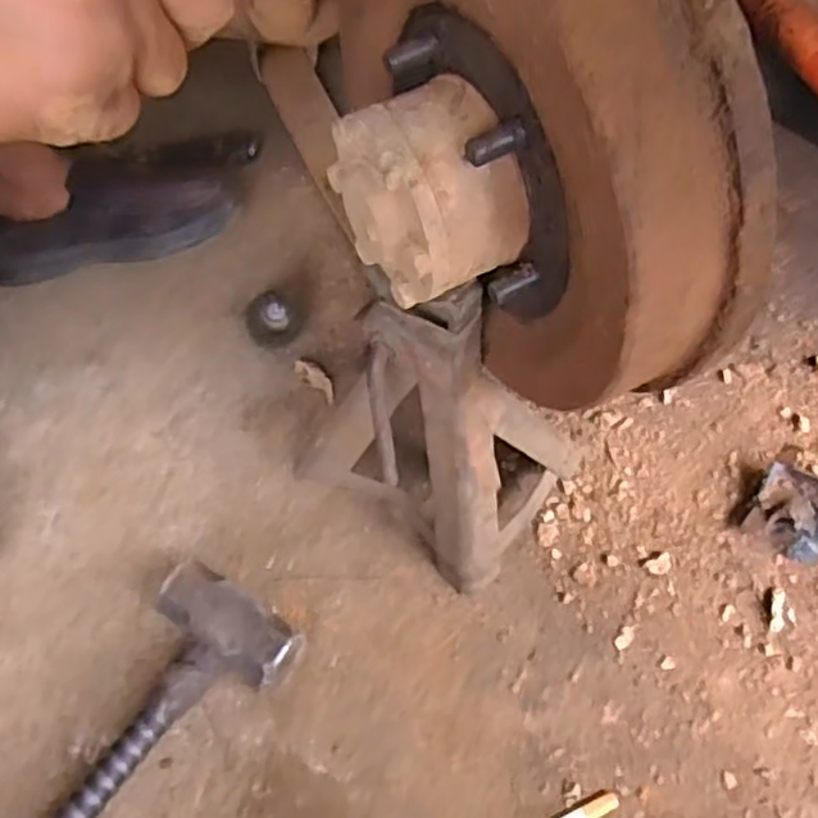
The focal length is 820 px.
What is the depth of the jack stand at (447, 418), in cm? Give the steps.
Endpoints: (362, 310), (576, 471)
True size: about 19.6 cm
Size in pixels = sqrt((576 - 362)^2 + (471 - 310)^2) = 268 px
Distance = focal length * true size / size in pixels = 820 * 19.6 / 268 = 60.0 cm
